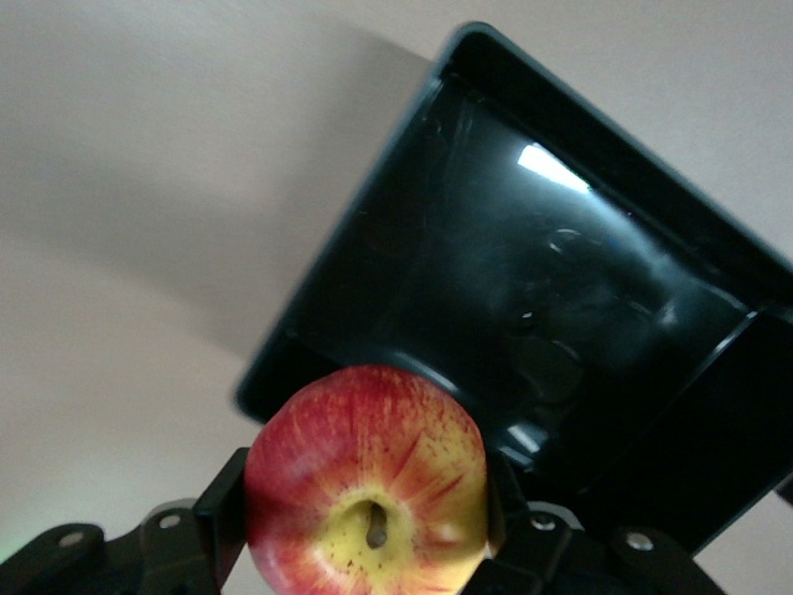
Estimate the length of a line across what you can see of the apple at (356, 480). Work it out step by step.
Actual size ≈ 6.7 cm
Edges: (245, 480), (486, 480)
Size in pixels = 486 − 245 = 241 px
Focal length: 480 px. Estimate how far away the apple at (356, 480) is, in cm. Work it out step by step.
Distance from the camera = focal length × actual size / size in pixels = 480 × 6.7 / 241 = 13.3 cm
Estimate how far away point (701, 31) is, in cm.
30.4
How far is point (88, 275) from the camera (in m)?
0.36
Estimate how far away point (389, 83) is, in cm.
31.3
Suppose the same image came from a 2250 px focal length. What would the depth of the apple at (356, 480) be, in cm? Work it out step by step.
Distance from the camera = focal length × actual size / size in pixels = 2250 × 6.7 / 241 = 62.6 cm
